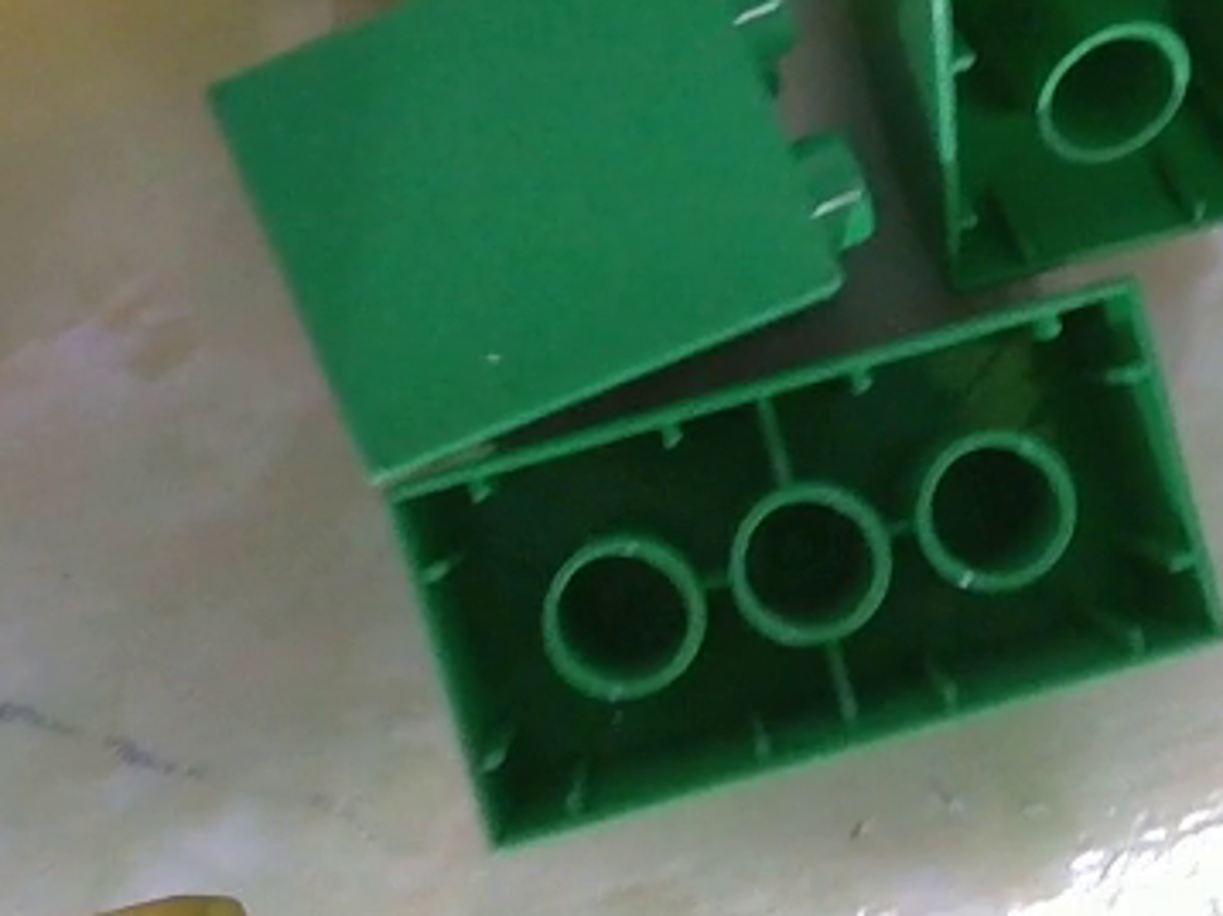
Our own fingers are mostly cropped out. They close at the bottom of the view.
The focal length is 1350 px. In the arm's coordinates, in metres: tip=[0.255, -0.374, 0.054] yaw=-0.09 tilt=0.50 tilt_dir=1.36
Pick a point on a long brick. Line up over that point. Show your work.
Long brick: pixel (804, 572)
Going straight down, the gripper lands at: (738, 819)
Gap right in the picture ~ 0.006 m
Gap up in the picture ~ 0.021 m
Picture right, in the arm's axes = (cos(yaw), sin(yaw)) = (cos(-0.09), sin(-0.09)) = (0.996, -0.090)
Picture up, in the arm's axes = (-sin(yaw), cos(yaw)) = (0.090, 0.996)
Move = gap right * picture right + gap up * picture up = 0.006 * (0.996, -0.090) + 0.021 * (0.090, 0.996) = (0.008, 0.020) m
Target = tip + move = (0.255, -0.374) + (0.008, 0.020) = (0.263, -0.354) m
Length of the move = sqrt(0.008**2 + 0.020**2) = 0.022 m
Already lined up (within 0.02 m)? 0.022 >= 0.02, so no
